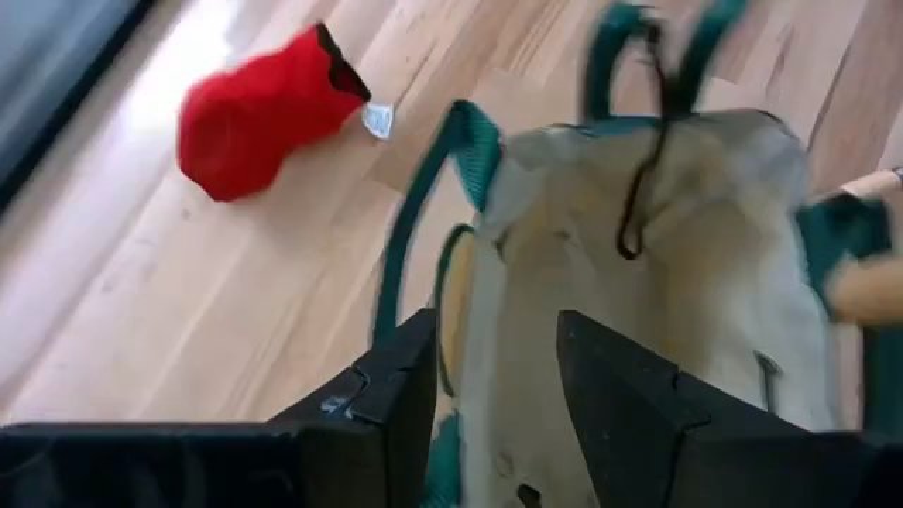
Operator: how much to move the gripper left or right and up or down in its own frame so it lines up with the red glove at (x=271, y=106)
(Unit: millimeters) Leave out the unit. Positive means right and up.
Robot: -124, 47
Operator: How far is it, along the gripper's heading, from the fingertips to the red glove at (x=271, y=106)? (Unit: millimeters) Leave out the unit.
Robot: 200
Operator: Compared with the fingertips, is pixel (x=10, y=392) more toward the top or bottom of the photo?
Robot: bottom
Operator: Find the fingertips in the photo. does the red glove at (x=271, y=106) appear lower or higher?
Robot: higher
